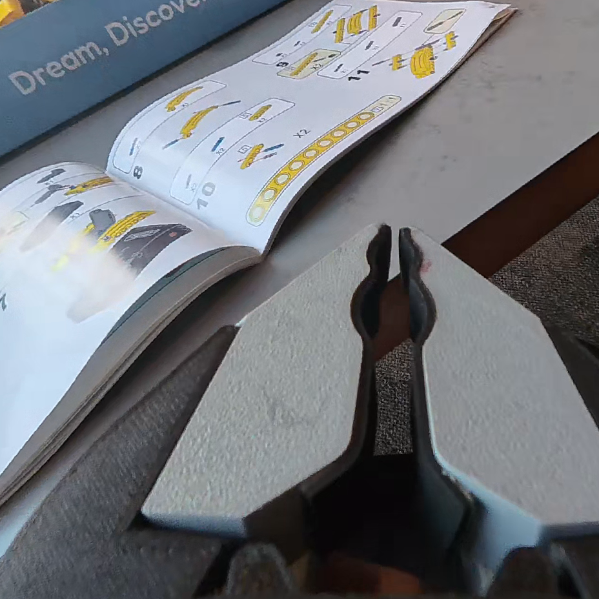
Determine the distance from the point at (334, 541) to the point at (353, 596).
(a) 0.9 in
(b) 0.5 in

(a)

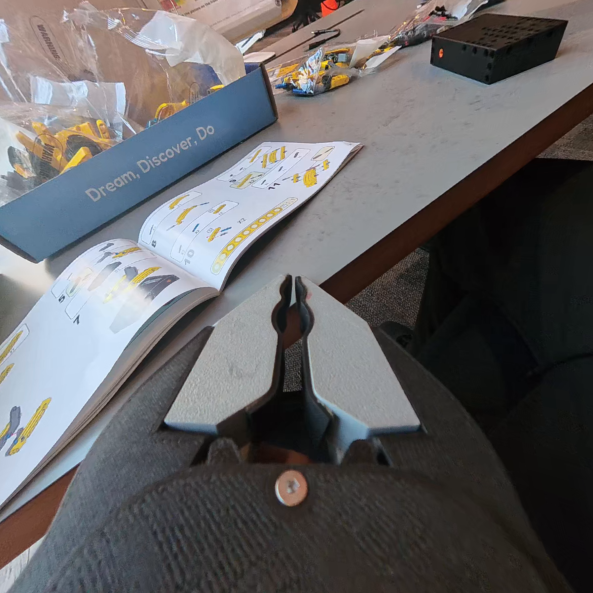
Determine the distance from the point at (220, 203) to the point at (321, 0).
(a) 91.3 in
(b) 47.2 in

(a)

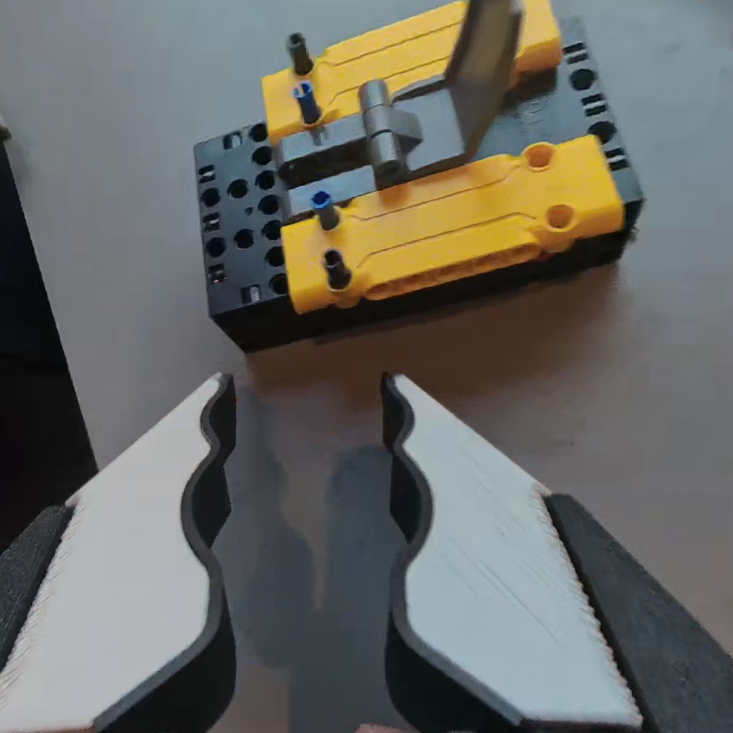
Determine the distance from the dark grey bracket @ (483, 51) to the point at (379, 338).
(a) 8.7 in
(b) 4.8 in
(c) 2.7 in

(c)

